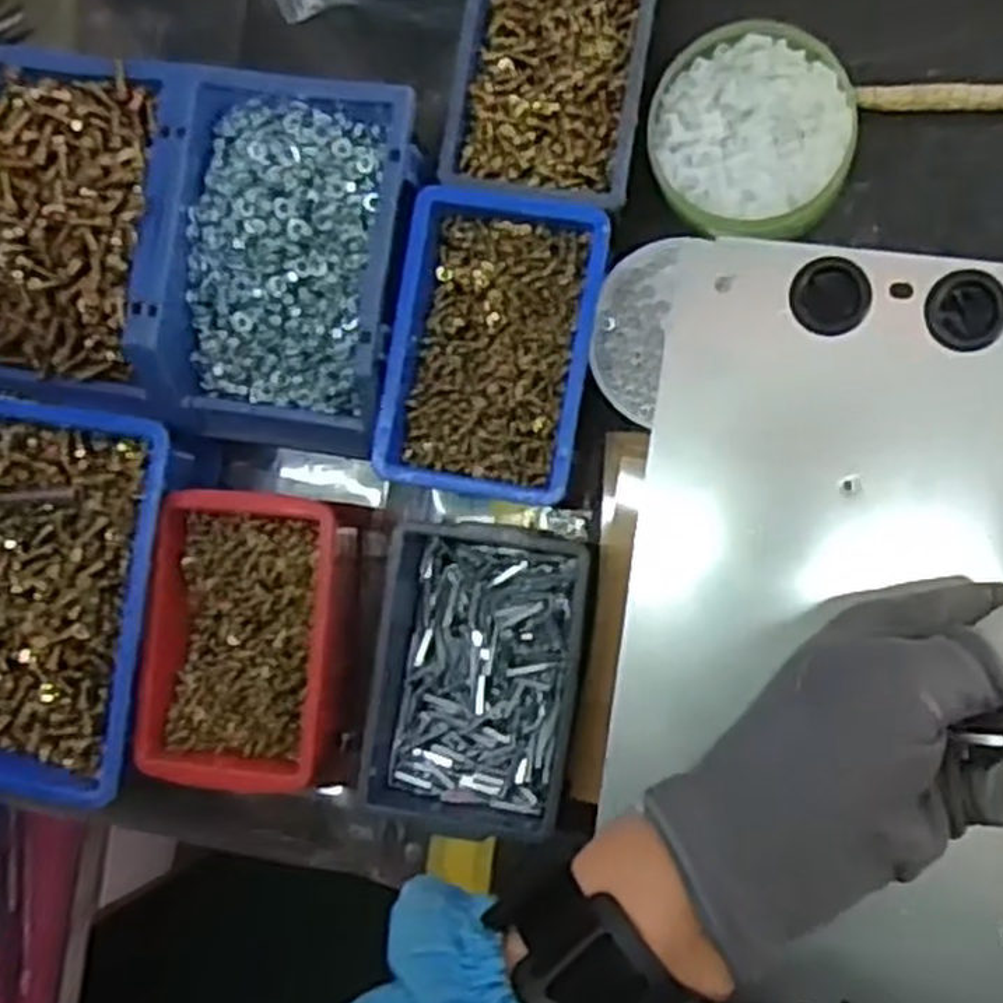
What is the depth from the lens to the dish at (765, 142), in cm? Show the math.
Opposite edges: (751, 20), (751, 236)
Physical span across the line of sight ≈ 11.0 cm
Span in pixels = 236 − 20 = 216 px
Focal length ≈ 1030 px
Distance = focal length × physical span / span in pixels = 1030 × 11.0 / 216 = 52.5 cm
